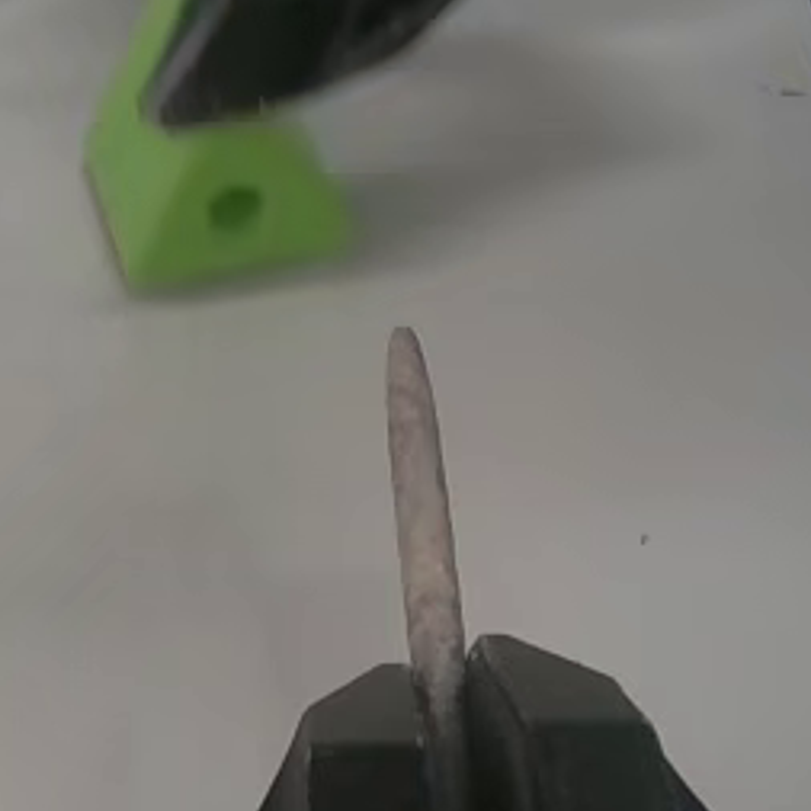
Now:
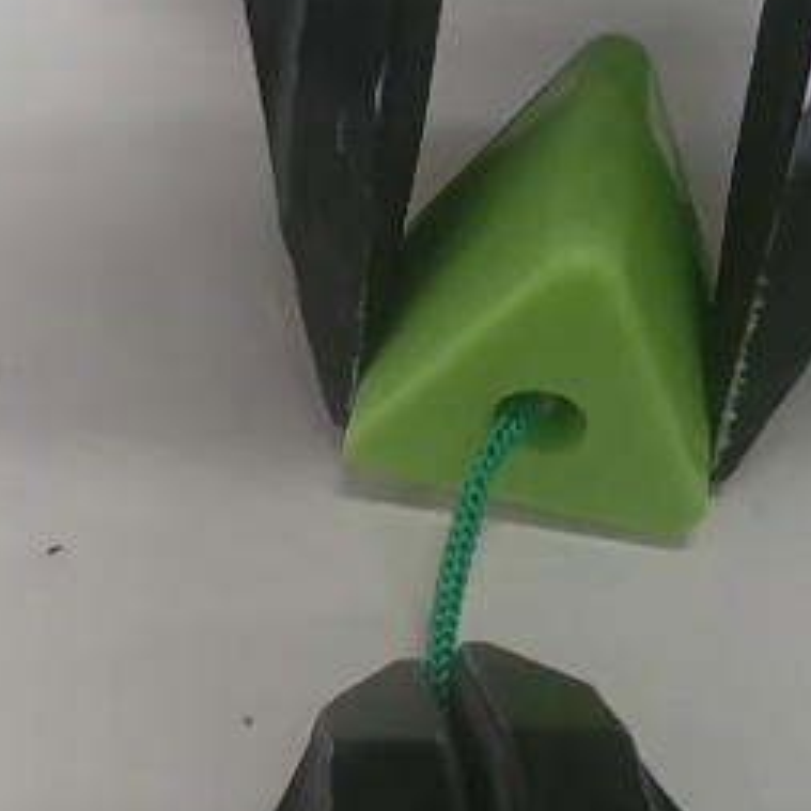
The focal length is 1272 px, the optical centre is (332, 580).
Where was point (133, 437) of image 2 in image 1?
out of view
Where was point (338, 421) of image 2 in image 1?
[112, 245]
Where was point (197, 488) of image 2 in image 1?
[21, 292]
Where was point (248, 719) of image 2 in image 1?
[56, 428]
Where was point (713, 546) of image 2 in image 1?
[357, 319]
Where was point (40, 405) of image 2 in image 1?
out of view
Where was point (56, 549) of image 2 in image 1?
out of view
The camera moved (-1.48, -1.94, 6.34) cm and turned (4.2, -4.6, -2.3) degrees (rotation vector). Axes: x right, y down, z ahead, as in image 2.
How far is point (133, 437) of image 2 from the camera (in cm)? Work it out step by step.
Same point in image 1: out of view, so can't triangulate
Depth by eye: about 11.7 cm
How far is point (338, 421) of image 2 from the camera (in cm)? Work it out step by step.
Same point in image 1: (112, 245)
Lens distortion: small
Without the rotation = (112, 245) rotated by (-4.2, 4.6, 2.3) degrees = (230, 340)
Shift in x = 230 - 338 = -108 px
Pixels from centre = 230 - 332 = -102 px
Depth = (focal length * move right - pixels from centre * move ahead) / shift = (1272 * (-1.48) - (-102) * 6.34) / (-108) = (-1882.56 - (-646.68)) / (-108) = -1235.88 / (-108) = 11.4 cm
